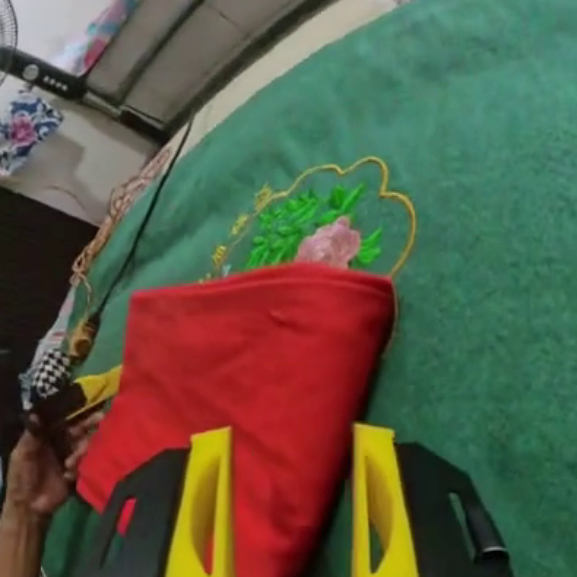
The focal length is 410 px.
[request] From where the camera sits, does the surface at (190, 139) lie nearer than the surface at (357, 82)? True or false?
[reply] false
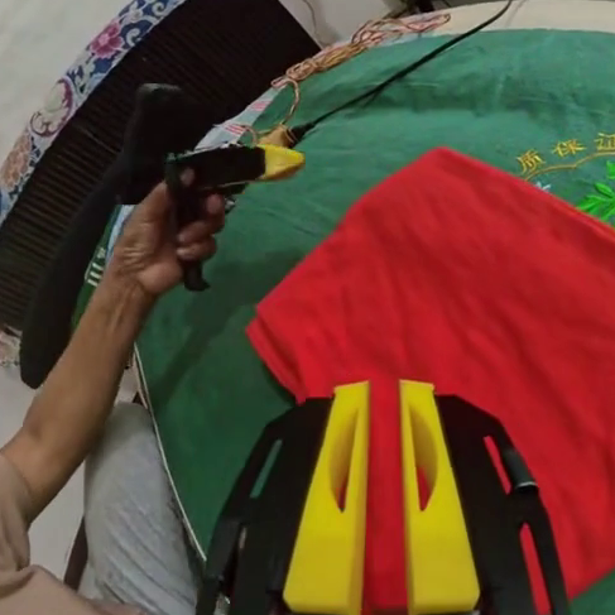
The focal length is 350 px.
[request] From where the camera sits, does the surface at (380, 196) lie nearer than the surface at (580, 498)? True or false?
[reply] false
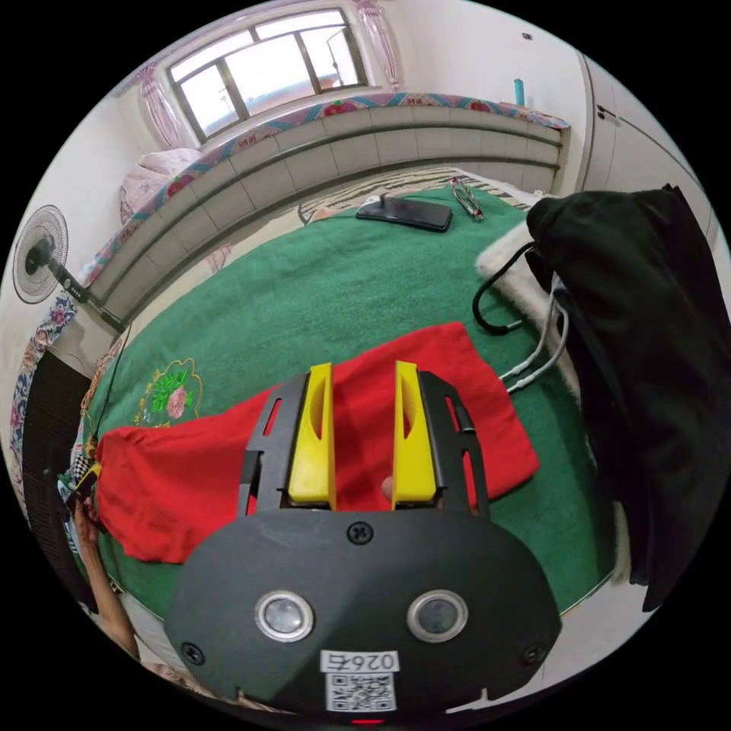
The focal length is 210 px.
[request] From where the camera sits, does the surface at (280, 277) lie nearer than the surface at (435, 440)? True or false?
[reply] false
